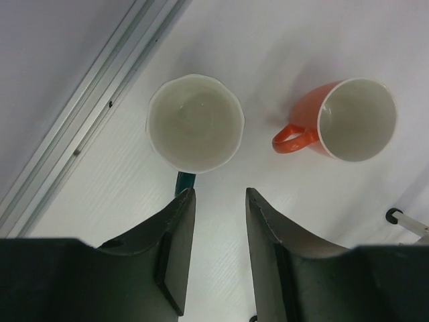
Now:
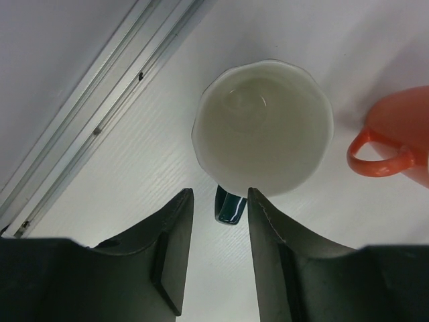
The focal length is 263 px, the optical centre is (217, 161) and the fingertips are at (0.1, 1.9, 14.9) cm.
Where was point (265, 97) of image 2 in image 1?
[204, 106]
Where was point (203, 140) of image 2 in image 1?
[158, 139]
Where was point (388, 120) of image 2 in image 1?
[299, 114]
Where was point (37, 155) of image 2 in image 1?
[24, 179]
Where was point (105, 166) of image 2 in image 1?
[85, 180]
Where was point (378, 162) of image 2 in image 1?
[290, 140]
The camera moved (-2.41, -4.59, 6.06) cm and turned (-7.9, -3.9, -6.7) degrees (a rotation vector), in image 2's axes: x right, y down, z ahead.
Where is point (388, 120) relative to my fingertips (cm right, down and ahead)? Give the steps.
Same point in image 1: (299, 114)
Lens distortion: small
Without the rotation = (299, 114) rotated by (7.9, 3.9, 6.7) degrees = (330, 85)
Parallax in x = 330 − 388 = -58 px
Pixels from centre = 330 − 217 = 113 px
Depth = (focal length × move right − pixels from centre × move ahead) / parallax = (263 × (-2.41) − 113 × 6.06) / (-58) = (-633.83 − 684.78) / (-58) = -1318.61 / (-58) = 22.7 cm
Right of the camera ≈ 14.9 cm
Down from the camera ≈ -3.6 cm
Offset = (right, down, depth) − fingertips = (14.9, -3.6, 22.7) − (0.1, 1.9, 14.9) = (14.8, -5.5, 7.8) cm
Would the fingertips close on that exact spot? no
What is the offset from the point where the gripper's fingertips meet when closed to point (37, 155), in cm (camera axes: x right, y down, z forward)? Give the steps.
Same point in image 1: (24, 179)
Lens distortion: small
Without the rotation = (24, 179) rotated by (7.9, 3.9, 6.7) degrees = (51, 122)
Parallax in y = 122 − 155 = -33 px
Pixels from centre = 122 − 161 = -39 px
Depth = (focal length × move down − pixels from centre × move ahead) / parallax = (263 × (-4.59) − (-39) × 6.06) / (-33) = (-1207.17 − (-236.34)) / (-33) = -970.83 / (-33) = 29.4 cm
Right of the camera ≈ -20.4 cm
Down from the camera ≈ -0.7 cm
Offset = (right, down, depth) − fingertips = (-20.4, -0.7, 29.4) − (0.1, 1.9, 14.9) = (-20.5, -2.6, 14.5) cm
Would the fingertips close on that exact spot? no
